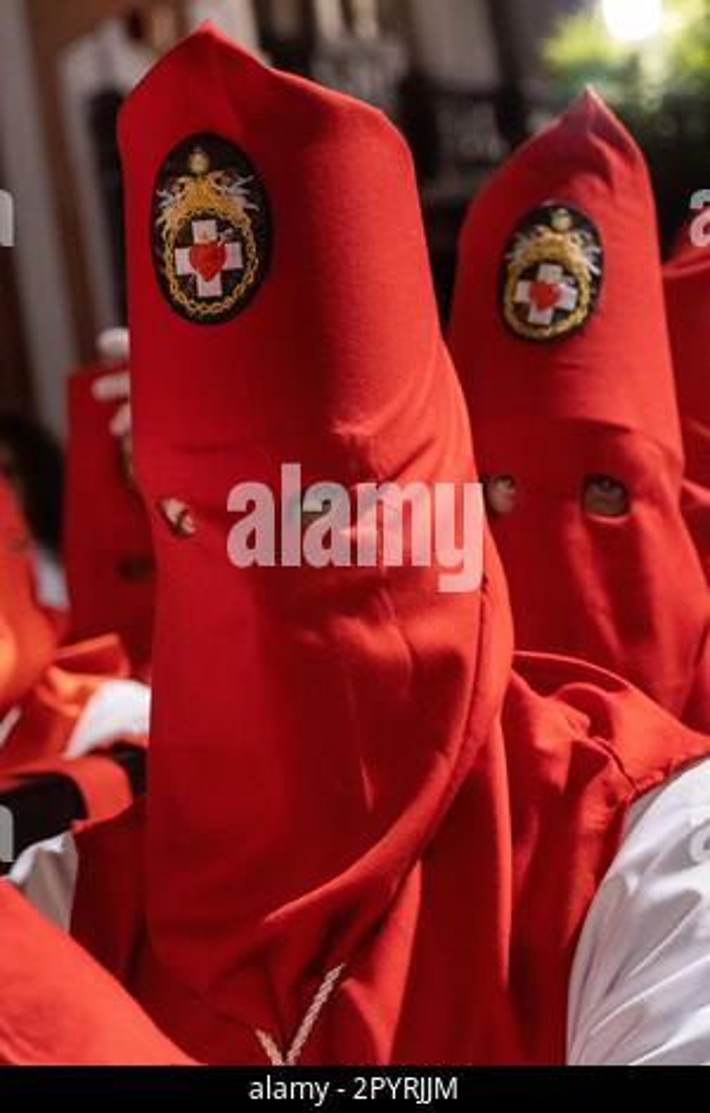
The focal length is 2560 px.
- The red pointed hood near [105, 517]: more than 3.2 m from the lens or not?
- No
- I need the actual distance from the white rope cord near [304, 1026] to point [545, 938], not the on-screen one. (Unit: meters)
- Around 0.111 m
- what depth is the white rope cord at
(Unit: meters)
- Around 1.105 m
